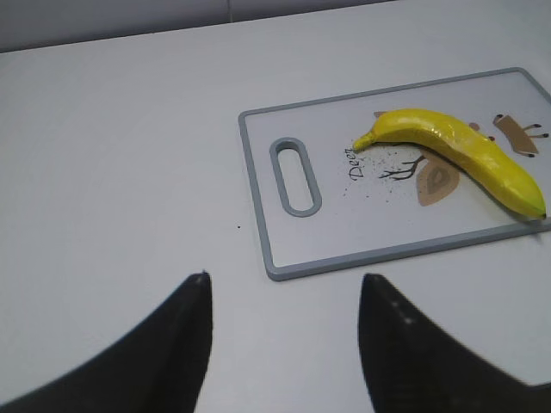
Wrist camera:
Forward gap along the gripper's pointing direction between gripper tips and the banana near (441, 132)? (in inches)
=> 12.8 in
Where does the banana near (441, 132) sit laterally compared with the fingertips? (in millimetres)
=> right by 162 mm
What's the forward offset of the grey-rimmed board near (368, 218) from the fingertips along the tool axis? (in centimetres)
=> 27.0 cm
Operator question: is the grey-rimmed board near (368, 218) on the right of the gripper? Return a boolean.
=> true
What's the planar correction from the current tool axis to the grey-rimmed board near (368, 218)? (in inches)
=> right by 3.2 in, then down by 3.6 in
